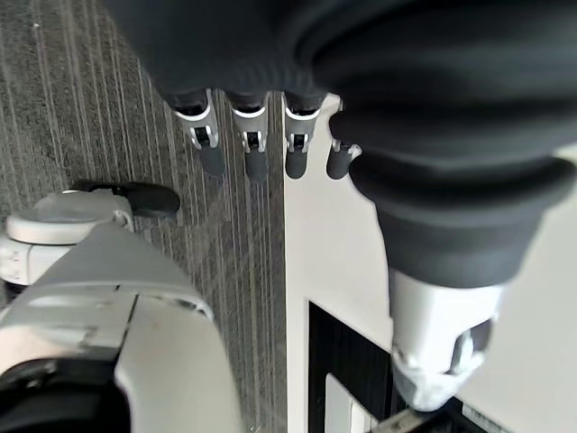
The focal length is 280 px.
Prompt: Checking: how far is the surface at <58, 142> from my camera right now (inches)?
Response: 19.7

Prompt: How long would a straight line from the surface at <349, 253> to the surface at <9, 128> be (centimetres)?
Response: 62.5

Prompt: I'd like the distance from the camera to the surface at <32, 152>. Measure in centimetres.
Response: 48.6

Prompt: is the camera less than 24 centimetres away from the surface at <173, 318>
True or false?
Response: True

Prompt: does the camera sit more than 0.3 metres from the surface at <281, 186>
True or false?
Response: True

